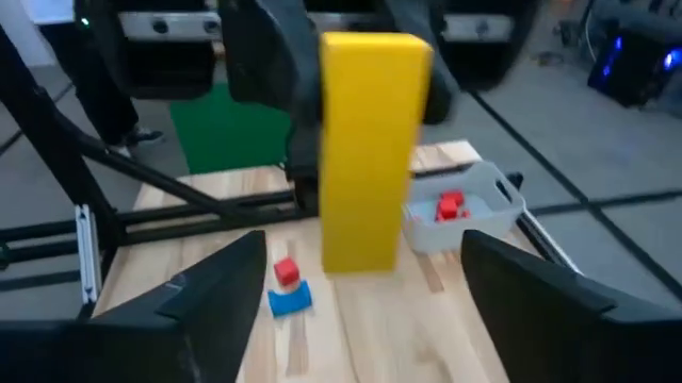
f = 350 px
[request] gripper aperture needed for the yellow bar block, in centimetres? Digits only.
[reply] 2.6
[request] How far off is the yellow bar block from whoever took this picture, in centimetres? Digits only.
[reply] 10.0
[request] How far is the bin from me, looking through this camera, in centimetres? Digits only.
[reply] 54.7
